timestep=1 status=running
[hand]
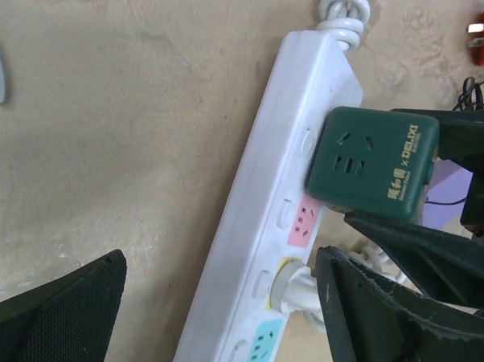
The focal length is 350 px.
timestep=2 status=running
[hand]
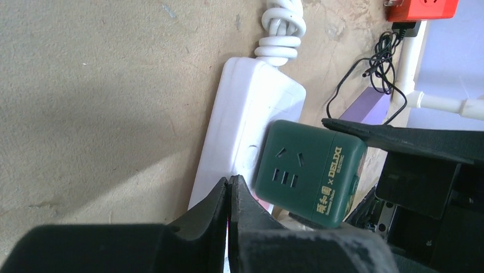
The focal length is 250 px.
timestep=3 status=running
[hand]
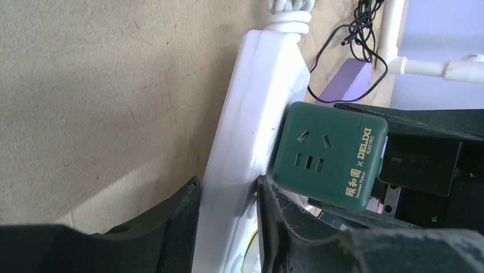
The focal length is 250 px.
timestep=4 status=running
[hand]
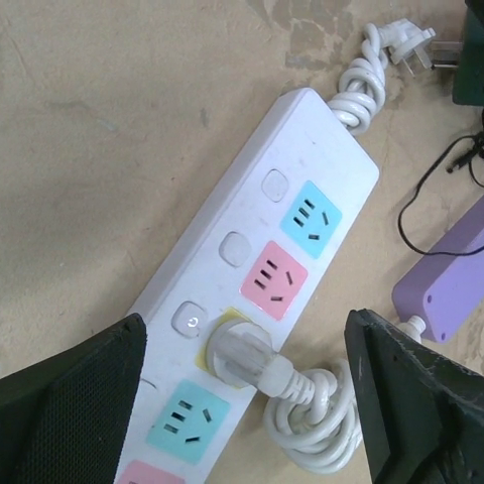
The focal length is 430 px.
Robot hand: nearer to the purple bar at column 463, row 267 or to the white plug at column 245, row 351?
The white plug
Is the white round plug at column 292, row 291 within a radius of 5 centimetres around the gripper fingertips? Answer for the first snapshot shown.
No
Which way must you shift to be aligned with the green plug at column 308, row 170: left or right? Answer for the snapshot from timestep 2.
Right
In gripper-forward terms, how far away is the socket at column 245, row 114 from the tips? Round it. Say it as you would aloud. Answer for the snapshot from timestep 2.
Three centimetres
